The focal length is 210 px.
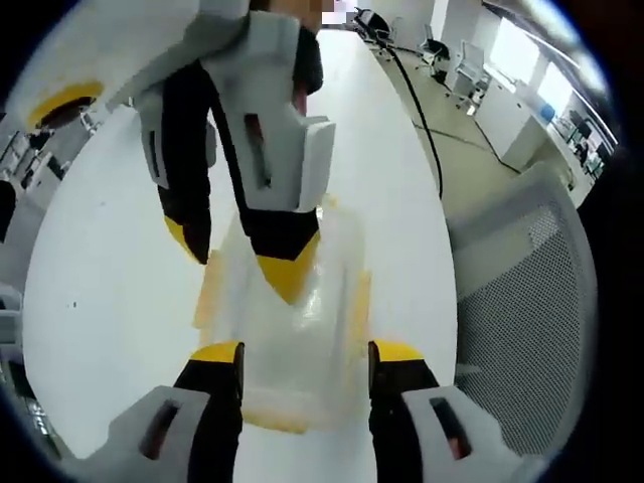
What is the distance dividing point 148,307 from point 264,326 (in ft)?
0.516

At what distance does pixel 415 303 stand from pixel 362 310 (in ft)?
0.199

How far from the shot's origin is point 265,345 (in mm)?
189

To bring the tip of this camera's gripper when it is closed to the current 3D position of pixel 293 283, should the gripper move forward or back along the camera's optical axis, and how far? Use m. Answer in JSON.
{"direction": "back", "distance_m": 0.023}

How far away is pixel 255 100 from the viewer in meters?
0.050

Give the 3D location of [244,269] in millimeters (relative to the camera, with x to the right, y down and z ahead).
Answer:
(-77, 28, 221)

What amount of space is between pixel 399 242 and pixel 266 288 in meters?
0.160

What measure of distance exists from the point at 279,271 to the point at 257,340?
133 millimetres

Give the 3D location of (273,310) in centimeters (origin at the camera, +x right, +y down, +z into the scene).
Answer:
(-4.2, 6.7, 20.4)

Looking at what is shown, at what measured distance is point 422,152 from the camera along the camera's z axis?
1.006 ft

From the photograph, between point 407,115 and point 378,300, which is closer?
point 378,300

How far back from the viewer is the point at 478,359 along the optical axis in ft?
0.576

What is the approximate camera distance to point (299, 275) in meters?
0.098

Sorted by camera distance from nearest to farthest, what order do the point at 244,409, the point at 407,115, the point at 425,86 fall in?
the point at 244,409, the point at 407,115, the point at 425,86

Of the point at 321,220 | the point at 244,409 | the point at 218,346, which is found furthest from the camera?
the point at 321,220

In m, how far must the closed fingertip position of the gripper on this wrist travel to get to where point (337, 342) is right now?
0.085

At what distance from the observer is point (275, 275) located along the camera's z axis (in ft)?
0.322

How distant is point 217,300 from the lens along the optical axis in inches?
8.11

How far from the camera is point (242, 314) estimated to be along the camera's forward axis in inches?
7.92

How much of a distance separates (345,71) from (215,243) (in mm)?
569

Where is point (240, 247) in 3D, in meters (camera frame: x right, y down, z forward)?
(-0.084, 0.004, 0.232)

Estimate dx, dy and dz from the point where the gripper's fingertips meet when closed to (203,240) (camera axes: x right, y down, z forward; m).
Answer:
(-0.070, -0.052, 0.001)

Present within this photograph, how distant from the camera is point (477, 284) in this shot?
21.3cm

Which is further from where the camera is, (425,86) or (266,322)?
(425,86)

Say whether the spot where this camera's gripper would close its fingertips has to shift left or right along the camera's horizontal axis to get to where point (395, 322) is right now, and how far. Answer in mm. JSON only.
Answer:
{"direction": "right", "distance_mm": 87}

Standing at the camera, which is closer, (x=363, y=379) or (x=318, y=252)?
(x=363, y=379)

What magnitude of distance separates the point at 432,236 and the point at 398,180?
0.305 ft
